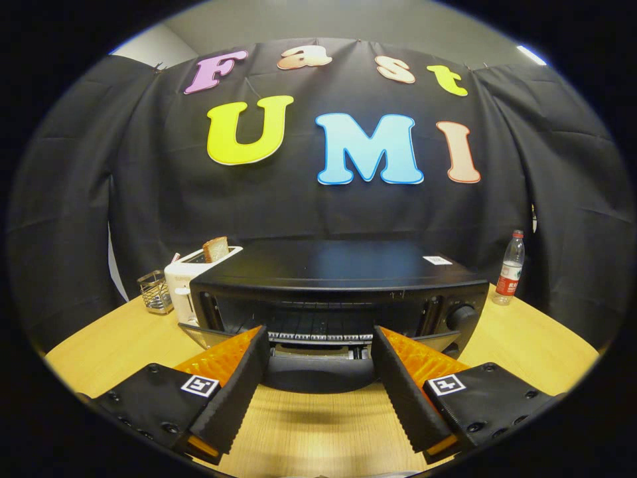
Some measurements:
nearer to lens (point (206, 311) / point (383, 230)):
Point (206, 311)
the boxy black oven near (346, 279) depth (from camera):
21.3 cm
depth to point (389, 368):
9.4 cm
range to point (308, 264):
26.9 cm
